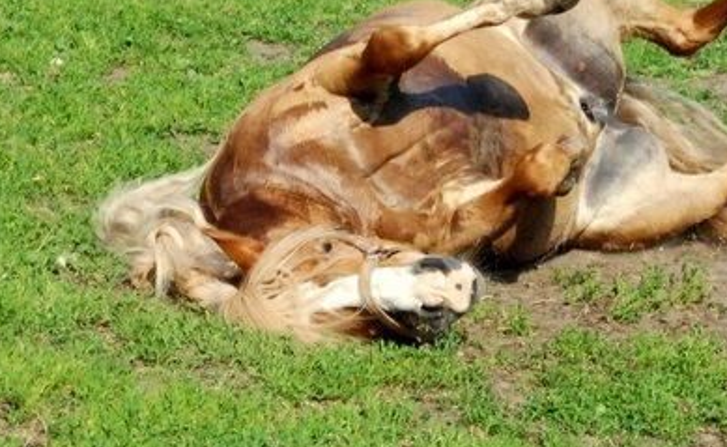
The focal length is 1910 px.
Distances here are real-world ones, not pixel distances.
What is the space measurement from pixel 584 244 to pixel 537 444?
1.66 m

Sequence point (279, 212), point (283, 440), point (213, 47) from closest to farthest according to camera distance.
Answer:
point (283, 440) → point (279, 212) → point (213, 47)

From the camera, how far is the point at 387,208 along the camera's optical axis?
6112 millimetres

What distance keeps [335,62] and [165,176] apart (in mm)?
911

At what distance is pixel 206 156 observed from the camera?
7.66m

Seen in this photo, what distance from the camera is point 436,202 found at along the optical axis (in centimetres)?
616

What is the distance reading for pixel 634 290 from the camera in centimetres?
640

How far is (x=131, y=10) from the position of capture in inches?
374

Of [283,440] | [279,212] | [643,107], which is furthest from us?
[643,107]

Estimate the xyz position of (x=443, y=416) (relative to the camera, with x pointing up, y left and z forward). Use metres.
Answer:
(-0.54, -0.23, 5.43)

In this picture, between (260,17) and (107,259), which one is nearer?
(107,259)

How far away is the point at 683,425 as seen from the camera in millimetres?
5356

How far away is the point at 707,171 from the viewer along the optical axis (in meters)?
7.15

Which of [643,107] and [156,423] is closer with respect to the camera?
[156,423]

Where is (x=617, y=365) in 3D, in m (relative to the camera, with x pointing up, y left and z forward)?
(-0.43, -0.77, 5.76)

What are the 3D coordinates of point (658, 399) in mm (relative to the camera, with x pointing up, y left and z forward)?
(-507, -849, 5495)

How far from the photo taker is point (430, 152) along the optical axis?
6.24 metres

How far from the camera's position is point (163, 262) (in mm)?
6080

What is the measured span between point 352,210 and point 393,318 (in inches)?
19.1

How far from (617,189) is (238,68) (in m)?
2.62

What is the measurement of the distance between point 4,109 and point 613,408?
3.49 m

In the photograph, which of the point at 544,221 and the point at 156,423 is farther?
the point at 544,221

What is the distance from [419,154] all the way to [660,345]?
101 centimetres
